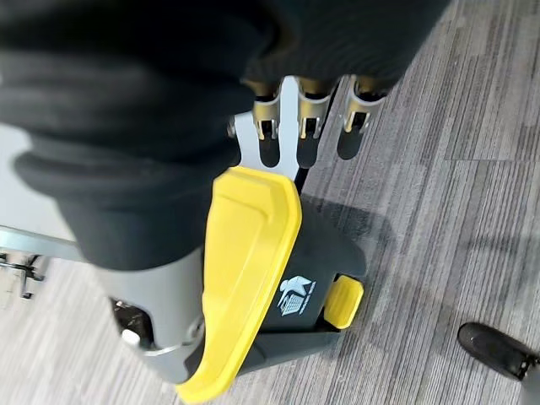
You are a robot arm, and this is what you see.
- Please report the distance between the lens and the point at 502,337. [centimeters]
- 46.1 cm.
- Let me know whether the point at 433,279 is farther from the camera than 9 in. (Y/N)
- Y.
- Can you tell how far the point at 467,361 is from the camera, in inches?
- 19.1 in.
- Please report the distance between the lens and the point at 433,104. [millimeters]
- 644 mm.
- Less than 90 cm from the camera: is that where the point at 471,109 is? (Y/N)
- Y.
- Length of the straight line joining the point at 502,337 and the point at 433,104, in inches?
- 20.4 in.
